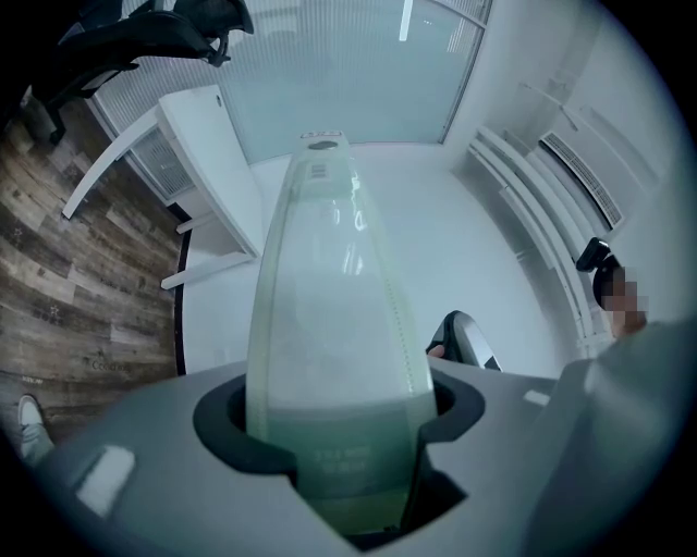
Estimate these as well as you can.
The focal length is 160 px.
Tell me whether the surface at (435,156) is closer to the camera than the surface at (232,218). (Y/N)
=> N
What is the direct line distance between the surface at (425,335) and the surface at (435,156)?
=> approx. 152.0 cm
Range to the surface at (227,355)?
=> approx. 67.6 cm
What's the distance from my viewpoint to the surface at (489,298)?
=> approx. 88.0 cm
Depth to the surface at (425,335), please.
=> approx. 78.7 cm
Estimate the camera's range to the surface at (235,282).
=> approx. 81.6 cm
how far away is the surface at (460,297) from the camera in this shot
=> approx. 87.3 cm
